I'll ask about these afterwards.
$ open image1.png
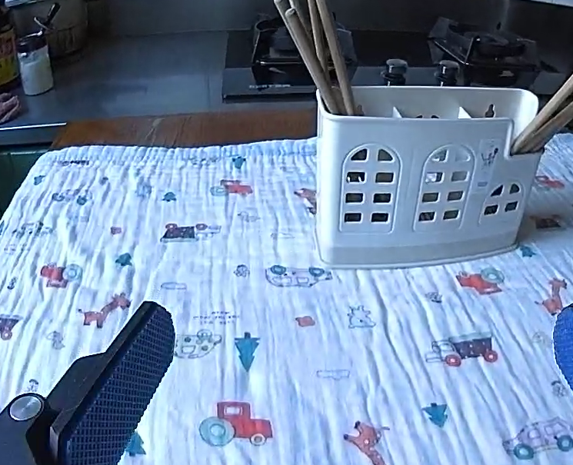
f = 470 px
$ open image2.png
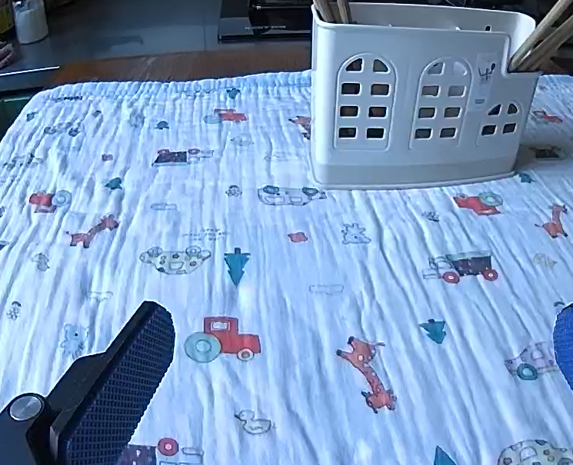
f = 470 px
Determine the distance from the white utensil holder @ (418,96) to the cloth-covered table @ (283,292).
Close to 0.179 meters.
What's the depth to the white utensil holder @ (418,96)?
The depth is 0.343 meters.
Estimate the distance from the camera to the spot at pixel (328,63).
0.329 meters.
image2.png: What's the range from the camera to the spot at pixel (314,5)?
Roughly 0.331 meters.
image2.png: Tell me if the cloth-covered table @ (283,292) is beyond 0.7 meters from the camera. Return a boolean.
false
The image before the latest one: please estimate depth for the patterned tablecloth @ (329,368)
Somewhere near 0.328 meters.
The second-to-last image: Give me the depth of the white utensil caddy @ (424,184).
Depth: 0.362 meters.
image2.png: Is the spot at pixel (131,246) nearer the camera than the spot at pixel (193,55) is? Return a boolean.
true
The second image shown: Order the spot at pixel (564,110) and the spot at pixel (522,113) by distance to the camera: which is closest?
The spot at pixel (522,113), I think.
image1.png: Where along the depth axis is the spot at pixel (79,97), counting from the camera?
Somewhere near 0.768 meters.
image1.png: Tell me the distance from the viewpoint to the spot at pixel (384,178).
0.360 meters, roughly.
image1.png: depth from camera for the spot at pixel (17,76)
0.812 meters from the camera.
